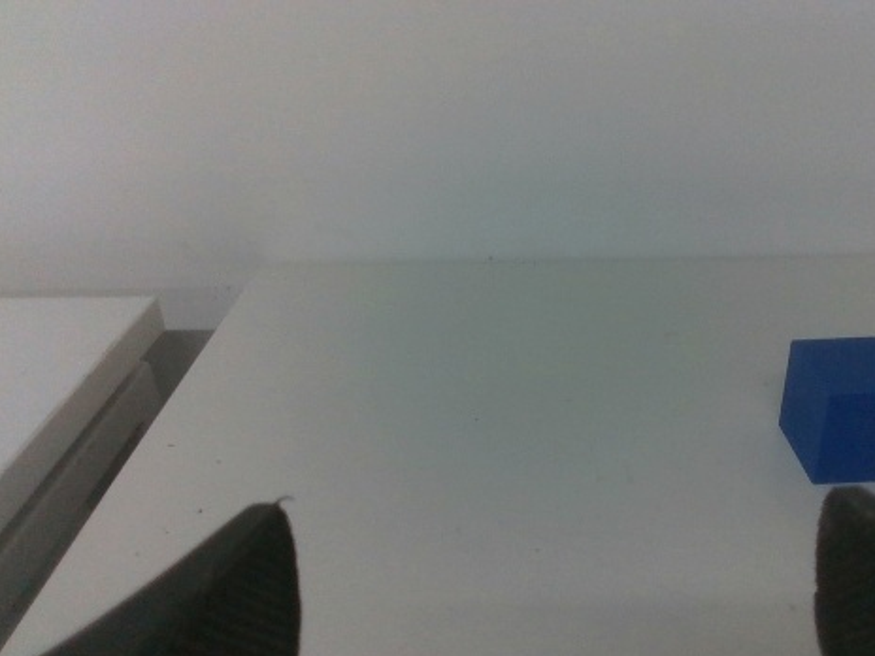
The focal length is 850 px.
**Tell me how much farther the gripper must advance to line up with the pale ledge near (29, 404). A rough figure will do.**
Approx. 33cm

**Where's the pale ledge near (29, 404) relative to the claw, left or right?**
Left

